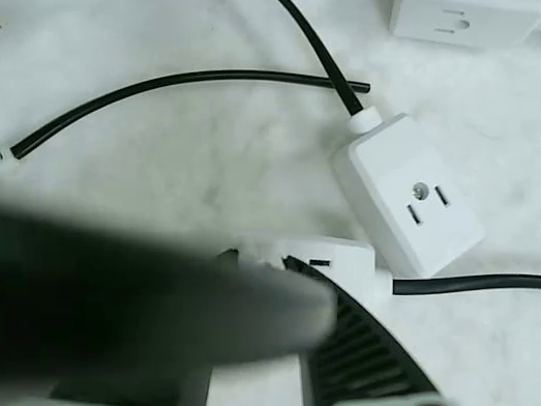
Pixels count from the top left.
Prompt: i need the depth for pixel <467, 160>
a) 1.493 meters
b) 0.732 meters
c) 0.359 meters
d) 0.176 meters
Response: d)

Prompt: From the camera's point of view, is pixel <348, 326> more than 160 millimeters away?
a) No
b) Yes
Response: a)

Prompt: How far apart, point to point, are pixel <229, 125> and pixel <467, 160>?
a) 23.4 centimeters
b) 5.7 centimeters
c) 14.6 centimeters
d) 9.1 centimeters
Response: d)

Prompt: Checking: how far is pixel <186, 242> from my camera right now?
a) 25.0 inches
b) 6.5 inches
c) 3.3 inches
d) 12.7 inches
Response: b)

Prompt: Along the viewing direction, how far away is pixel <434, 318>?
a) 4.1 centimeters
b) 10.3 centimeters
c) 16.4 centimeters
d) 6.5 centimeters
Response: c)

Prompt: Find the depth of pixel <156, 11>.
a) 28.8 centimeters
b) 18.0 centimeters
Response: b)

